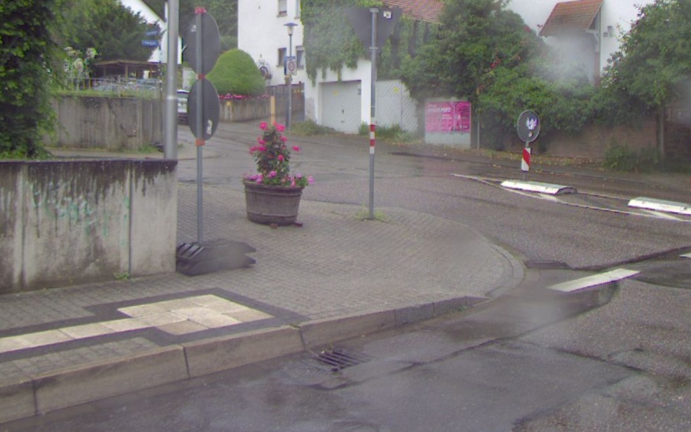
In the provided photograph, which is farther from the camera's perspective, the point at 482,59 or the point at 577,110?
the point at 482,59

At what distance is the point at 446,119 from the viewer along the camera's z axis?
26.5 meters

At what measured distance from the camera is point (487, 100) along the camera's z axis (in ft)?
80.3

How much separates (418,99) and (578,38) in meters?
6.27

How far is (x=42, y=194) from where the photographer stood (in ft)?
20.7

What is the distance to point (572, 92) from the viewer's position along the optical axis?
75.5ft

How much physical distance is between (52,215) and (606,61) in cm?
1817

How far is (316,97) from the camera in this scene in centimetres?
3206

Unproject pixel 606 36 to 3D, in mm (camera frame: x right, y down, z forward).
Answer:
(8420, -5589, 24297)

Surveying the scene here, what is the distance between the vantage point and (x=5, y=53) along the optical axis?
7.96 m

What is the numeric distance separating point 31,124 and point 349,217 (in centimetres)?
442

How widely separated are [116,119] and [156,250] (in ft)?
40.1

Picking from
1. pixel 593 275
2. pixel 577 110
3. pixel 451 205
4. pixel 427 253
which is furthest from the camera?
pixel 577 110

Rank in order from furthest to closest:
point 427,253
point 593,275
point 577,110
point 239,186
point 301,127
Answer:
point 301,127
point 577,110
point 239,186
point 427,253
point 593,275

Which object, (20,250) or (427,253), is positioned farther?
(427,253)

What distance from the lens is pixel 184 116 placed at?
7.42 m

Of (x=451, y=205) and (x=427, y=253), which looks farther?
(x=451, y=205)

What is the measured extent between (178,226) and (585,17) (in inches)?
749

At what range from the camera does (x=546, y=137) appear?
2440 cm

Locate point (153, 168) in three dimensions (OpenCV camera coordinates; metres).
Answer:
(-1.84, -0.44, 7.05)

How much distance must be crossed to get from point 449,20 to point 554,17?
11.8 ft

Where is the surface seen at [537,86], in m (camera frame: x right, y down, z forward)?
(6.01, -3.92, 23.62)

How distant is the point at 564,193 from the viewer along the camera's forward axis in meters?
15.1
